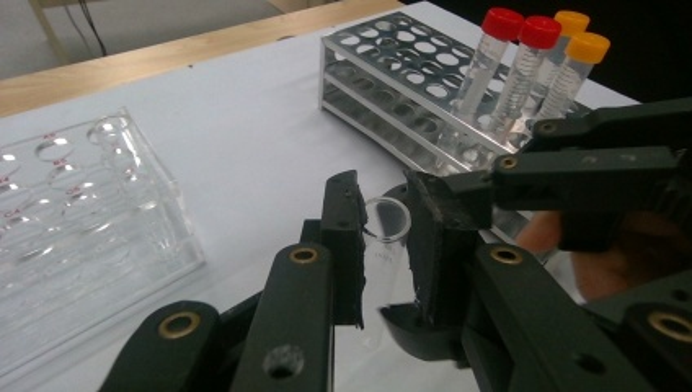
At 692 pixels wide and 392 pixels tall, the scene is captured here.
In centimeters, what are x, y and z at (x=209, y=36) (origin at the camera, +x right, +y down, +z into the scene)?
(-17.9, -21.0, 46.3)

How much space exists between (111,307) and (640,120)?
26.3 centimetres

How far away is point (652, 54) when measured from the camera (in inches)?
31.74

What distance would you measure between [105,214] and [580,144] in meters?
0.196

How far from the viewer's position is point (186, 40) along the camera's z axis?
45.1 centimetres

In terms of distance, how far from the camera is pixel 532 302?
0.190ft

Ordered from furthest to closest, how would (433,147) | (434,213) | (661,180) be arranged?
(433,147)
(661,180)
(434,213)

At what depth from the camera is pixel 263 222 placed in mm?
254

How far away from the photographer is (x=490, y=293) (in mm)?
65

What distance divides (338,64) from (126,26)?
1.944 meters

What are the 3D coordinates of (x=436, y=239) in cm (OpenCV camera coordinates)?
(2.0, 0.9, 7.8)

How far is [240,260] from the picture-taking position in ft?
0.764

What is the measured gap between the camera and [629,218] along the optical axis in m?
0.138

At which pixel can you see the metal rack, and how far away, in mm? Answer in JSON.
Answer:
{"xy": [384, 72], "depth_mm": 267}

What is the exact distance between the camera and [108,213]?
16.5cm

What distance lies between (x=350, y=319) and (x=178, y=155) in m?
0.256

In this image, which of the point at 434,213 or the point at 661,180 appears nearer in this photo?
the point at 434,213

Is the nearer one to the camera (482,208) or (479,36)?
(482,208)
